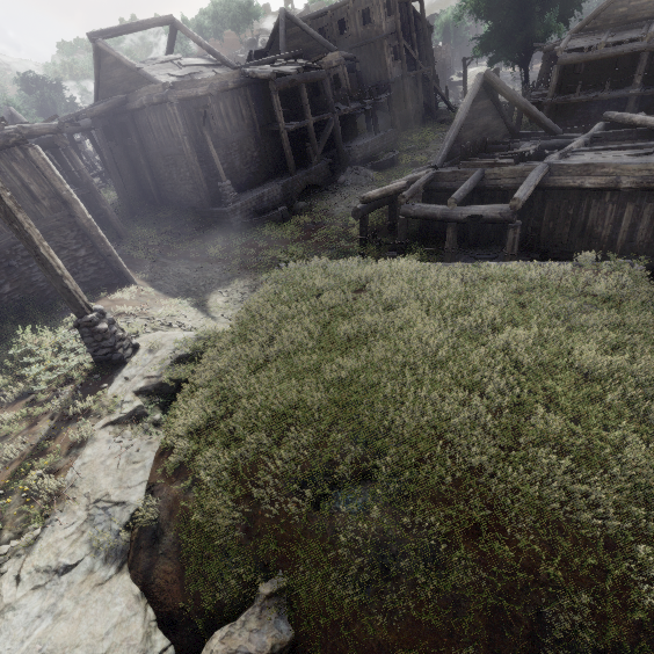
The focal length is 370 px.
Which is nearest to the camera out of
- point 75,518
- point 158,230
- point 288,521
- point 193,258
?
point 288,521

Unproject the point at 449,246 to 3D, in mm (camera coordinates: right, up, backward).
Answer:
(4775, 3110, -14474)

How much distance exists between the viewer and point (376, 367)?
227 inches

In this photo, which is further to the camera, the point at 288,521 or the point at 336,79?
the point at 336,79

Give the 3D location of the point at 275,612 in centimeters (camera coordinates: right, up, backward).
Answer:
(-59, -331, -418)

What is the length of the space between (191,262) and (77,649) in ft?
52.4

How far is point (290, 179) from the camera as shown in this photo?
22.7 m

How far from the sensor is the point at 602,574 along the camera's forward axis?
3.63m

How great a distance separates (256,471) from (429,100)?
142 ft

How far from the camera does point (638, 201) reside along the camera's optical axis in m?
11.7

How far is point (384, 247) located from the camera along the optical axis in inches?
692

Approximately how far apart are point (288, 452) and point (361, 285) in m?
4.08

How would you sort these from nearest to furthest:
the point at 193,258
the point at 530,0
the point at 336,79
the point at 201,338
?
the point at 201,338
the point at 193,258
the point at 336,79
the point at 530,0

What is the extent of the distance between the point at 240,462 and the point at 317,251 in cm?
1422

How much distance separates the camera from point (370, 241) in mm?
18383

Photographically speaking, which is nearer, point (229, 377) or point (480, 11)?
point (229, 377)

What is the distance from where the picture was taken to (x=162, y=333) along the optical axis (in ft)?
32.5

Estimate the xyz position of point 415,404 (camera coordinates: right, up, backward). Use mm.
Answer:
(1231, -1075, -5068)

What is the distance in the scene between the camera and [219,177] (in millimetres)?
20306

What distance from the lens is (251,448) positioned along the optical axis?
5.35 m

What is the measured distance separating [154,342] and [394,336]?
606 centimetres

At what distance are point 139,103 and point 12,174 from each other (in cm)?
1193

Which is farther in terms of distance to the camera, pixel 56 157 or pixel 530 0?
pixel 530 0
